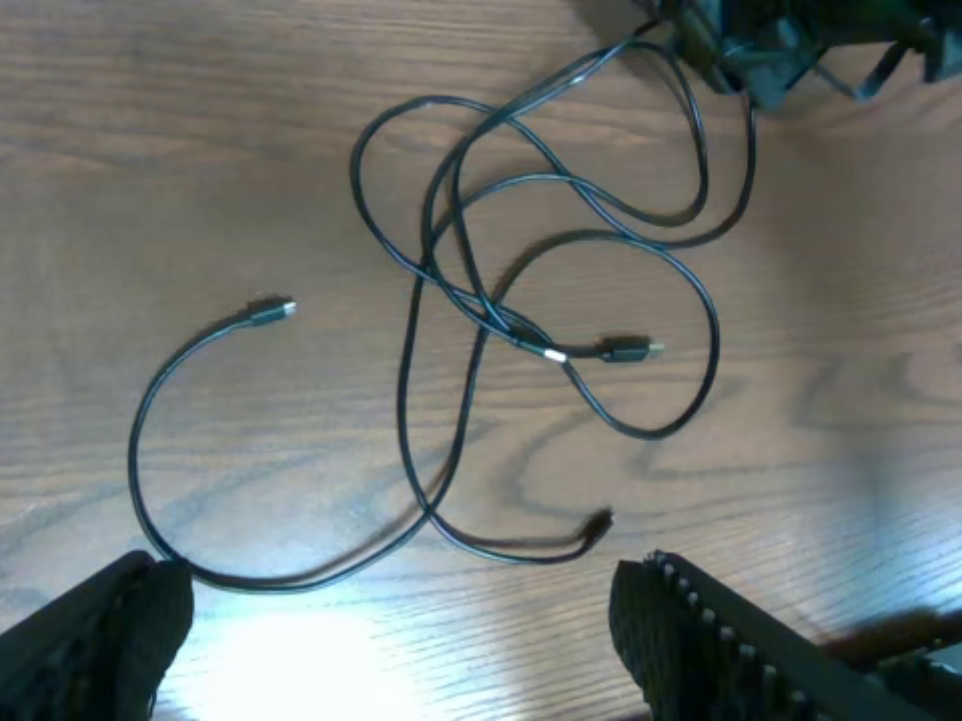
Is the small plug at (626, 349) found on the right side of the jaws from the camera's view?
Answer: yes
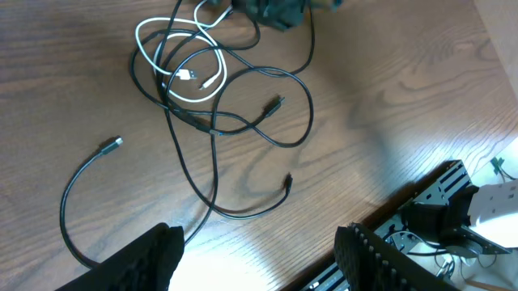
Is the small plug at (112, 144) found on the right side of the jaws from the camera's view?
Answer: no
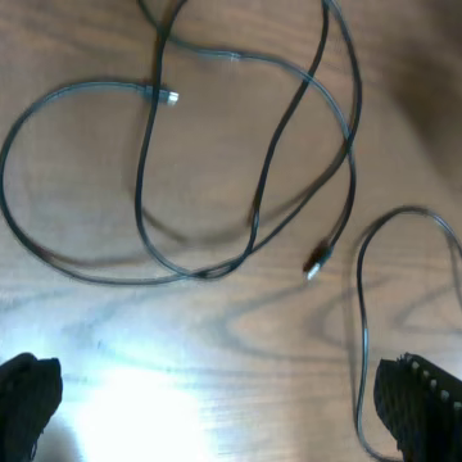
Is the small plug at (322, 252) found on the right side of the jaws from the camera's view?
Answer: yes
